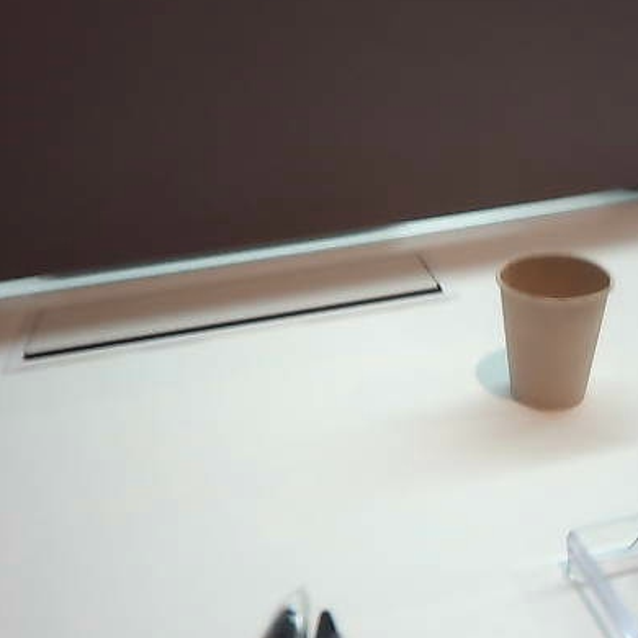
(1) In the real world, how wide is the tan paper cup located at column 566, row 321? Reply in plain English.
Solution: The span of the tan paper cup located at column 566, row 321 from edge to edge is 5.9 cm.
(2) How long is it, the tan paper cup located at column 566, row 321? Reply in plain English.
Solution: A ruler laid along the tan paper cup located at column 566, row 321 would read about 10.6 cm.
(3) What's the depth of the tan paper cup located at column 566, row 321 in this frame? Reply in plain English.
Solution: From the lens, the tan paper cup located at column 566, row 321 is about 47.0 cm away.
